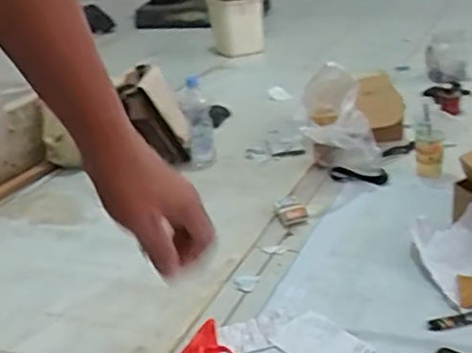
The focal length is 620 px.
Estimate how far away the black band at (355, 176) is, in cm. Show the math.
Opposite edges: (329, 174), (388, 178)
Real span ≈ 14.9 cm
Span in pixels = √((388 - 329)² + (178 - 174)²) = 59 px
Distance = focal length × real span / span in pixels = 620 × 14.9 / 59 = 156.6 cm
